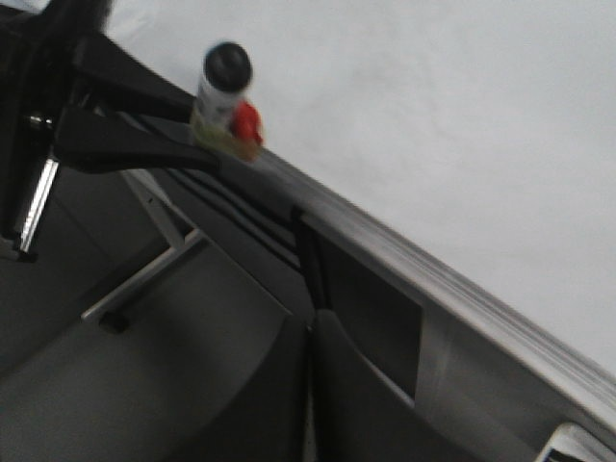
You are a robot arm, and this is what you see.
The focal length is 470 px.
How much distance separates the camera from the spot at column 473, row 244? [cm] Roughly is fine.
Answer:
23 cm
How much distance separates the camera from the spot at column 428, row 139? [cm] Roughly is fine.
Answer:
24 cm
Tell me the distance from the viewpoint to the spot at column 171, row 264. [cm] Roughly is fine.
Answer:
131 cm
Can you tell how far the spot at column 480, row 220 is from the camera? [cm] Roughly is fine.
Answer:
22 cm
